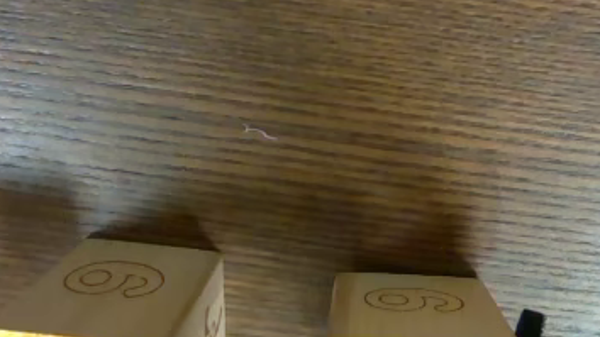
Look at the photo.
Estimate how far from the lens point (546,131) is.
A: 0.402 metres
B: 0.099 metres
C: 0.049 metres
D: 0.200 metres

B: 0.099 metres

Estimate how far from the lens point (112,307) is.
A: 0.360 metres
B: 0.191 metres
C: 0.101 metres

C: 0.101 metres

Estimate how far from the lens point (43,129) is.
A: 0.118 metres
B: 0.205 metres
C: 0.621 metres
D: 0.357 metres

A: 0.118 metres

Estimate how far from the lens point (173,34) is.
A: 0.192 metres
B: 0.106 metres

B: 0.106 metres

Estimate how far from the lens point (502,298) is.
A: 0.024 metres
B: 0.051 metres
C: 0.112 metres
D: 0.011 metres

C: 0.112 metres

